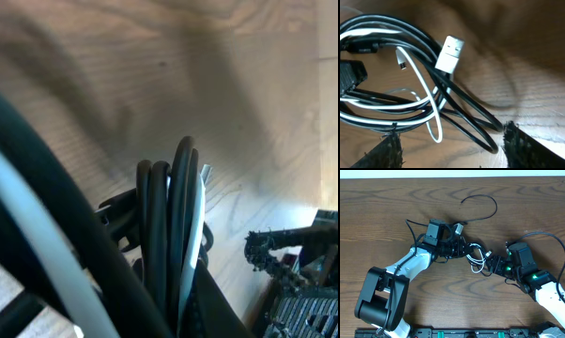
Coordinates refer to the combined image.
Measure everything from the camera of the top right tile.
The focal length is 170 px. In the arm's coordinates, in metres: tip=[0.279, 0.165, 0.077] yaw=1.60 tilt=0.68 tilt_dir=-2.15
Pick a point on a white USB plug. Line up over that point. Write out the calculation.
White USB plug: pixel (449, 54)
Going straight down, the gripper lands at: (490, 118)
Offset right in the image ≈ -0.015 m
Offset up in the image ≈ 0.054 m
Image right, in the arm's axes = (cos(yaw), sin(yaw)) = (cos(1.60), sin(1.60)) = (-0.029, 1.000)
Image up, in the arm's axes = (-sin(yaw), cos(yaw)) = (-1.000, -0.029)
Move = offset right * image right + offset up * image up = -0.015 * (-0.029, 1.000) + 0.054 * (-1.000, -0.029) = (-0.054, -0.017) m
New position = tip + move = (0.279, 0.165) + (-0.054, -0.017) = (0.225, 0.148) m
Length of the move = sqrt((-0.054)^2 + (-0.017)^2) = 0.057 m
Lined up to begin with (within 0.02 m)? 0.057 >= 0.02, so no
